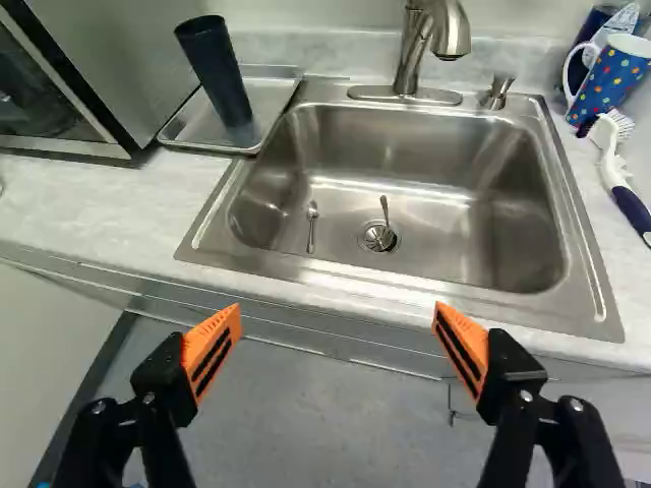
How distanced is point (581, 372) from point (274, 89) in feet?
2.668

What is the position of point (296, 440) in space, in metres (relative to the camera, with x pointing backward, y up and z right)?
(-0.948, -0.731, -0.149)

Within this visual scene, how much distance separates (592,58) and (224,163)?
71.3cm

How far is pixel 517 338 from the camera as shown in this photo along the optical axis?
0.299 meters

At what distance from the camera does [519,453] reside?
83mm

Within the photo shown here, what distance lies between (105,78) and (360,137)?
19.54 inches

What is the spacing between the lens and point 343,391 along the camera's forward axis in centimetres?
102.3

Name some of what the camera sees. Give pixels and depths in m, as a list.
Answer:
- sink (407,283): 0.342 m
- tray (277,97): 0.587 m
- drain (372,242): 0.633 m

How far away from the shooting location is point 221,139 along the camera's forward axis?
51.6 centimetres

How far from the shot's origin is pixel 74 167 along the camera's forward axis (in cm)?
50.3

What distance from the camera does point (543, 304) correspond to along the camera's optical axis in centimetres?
31.6

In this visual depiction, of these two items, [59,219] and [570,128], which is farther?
[570,128]

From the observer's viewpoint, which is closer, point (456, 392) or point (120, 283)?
point (120, 283)

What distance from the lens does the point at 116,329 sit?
3.684 ft

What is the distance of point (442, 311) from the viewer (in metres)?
0.164

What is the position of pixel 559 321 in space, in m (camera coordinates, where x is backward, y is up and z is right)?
(-0.304, -0.086, 0.286)

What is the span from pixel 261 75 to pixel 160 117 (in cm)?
28.7

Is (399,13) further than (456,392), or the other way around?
(456,392)
